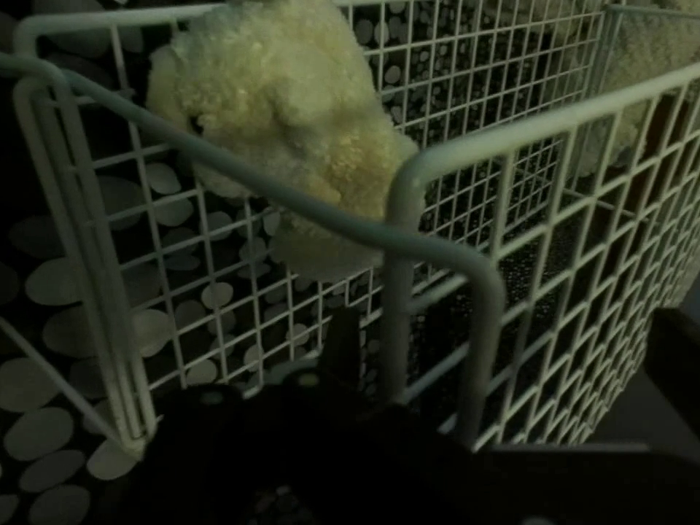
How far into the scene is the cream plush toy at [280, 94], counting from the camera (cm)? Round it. ~20 cm.
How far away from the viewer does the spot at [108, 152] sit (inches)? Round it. ~16 in.
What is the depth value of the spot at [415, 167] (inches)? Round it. ~4 in.
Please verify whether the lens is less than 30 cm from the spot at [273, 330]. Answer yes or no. No.
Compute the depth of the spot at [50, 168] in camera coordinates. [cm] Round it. ~23 cm.
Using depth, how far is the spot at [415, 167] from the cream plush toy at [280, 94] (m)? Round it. ~0.11 m.
